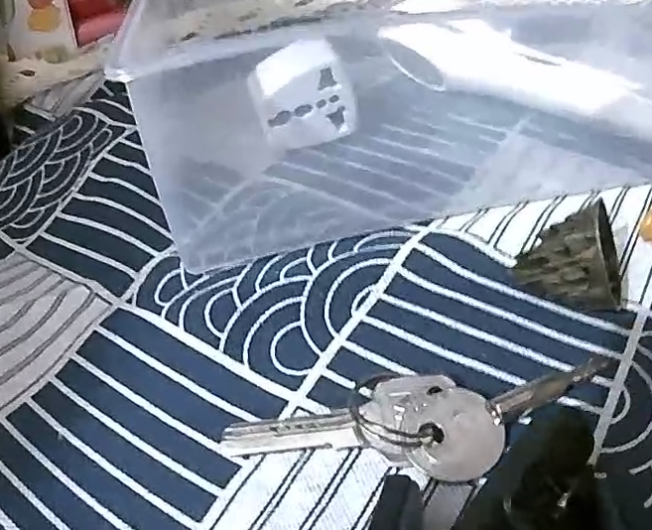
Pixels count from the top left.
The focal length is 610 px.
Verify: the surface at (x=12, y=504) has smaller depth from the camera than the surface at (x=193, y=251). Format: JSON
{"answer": true}

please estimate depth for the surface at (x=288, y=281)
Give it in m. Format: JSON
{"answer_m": 0.185}

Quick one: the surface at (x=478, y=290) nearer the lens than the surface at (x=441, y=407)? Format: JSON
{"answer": false}

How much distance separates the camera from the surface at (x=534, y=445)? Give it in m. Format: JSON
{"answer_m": 0.120}

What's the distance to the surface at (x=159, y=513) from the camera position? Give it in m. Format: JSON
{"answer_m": 0.134}

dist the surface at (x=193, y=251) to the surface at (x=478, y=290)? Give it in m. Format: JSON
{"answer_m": 0.088}

